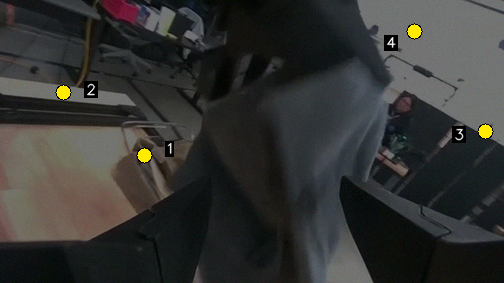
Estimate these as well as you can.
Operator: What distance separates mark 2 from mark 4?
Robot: I'd say 4.87m.
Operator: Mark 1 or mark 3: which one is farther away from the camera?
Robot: It would be mark 3.
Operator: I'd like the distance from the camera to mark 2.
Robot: It's roughly 0.65m from the lens.
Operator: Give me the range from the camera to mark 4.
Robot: Approximately 4.09m.
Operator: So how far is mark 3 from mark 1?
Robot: About 4.93m.
